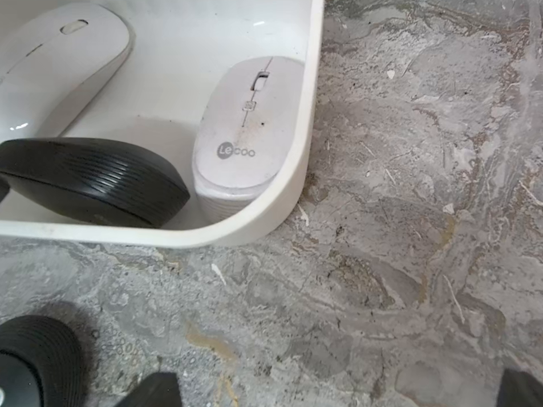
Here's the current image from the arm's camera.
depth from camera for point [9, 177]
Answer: 0.221 metres
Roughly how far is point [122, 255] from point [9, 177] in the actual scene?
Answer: 0.065 metres
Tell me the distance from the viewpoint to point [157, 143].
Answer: 0.257 metres
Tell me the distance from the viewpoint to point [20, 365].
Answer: 0.207 metres
